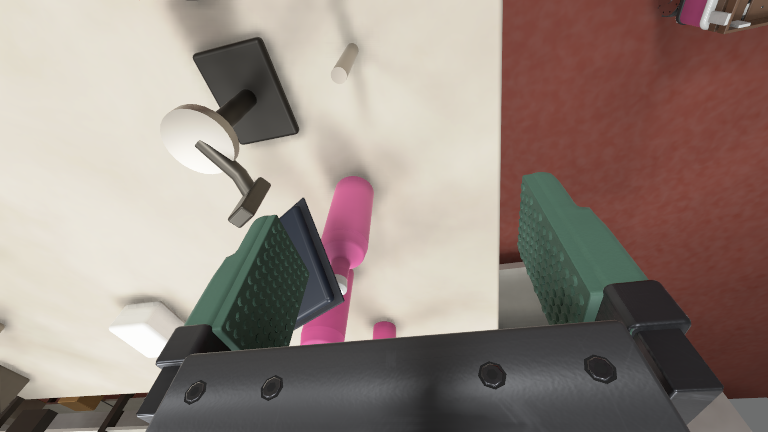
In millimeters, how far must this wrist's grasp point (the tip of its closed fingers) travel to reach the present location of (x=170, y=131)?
390

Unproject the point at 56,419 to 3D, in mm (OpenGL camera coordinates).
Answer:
(-4019, -2497, -3832)

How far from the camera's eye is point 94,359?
1225mm

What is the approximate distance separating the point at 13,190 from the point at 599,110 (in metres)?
1.873

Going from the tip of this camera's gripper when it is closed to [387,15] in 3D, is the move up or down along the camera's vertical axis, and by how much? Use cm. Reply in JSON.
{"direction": "up", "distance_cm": 30.2}

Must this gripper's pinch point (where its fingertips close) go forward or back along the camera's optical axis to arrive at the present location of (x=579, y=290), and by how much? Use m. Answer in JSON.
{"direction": "back", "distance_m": 0.054}

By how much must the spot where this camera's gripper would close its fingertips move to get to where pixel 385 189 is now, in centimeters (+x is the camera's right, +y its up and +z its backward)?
(-0.4, 6.2, -52.6)

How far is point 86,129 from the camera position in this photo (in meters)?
0.597

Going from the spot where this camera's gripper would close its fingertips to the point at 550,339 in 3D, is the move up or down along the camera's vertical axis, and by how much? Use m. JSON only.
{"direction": "down", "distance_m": 0.017}

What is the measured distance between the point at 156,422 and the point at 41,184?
3.108ft

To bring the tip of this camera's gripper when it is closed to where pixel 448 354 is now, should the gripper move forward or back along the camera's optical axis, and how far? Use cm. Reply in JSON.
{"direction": "back", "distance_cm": 7.0}

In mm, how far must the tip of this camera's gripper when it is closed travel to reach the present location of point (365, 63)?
451

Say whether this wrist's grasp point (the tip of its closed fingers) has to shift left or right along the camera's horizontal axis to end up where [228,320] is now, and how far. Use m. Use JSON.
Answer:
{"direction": "left", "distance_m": 0.052}

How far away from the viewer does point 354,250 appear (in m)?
0.501

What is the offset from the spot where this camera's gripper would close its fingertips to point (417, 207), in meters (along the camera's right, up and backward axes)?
(0.067, 0.025, -0.553)

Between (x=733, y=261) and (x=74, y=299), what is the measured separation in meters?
3.124

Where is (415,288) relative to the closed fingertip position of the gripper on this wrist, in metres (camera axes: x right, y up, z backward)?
(0.080, -0.194, -0.733)

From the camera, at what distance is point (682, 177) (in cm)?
149.0

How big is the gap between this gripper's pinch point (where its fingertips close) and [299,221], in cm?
24.4

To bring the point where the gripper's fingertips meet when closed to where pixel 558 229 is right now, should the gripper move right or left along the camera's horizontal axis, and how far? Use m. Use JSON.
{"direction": "right", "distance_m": 0.042}
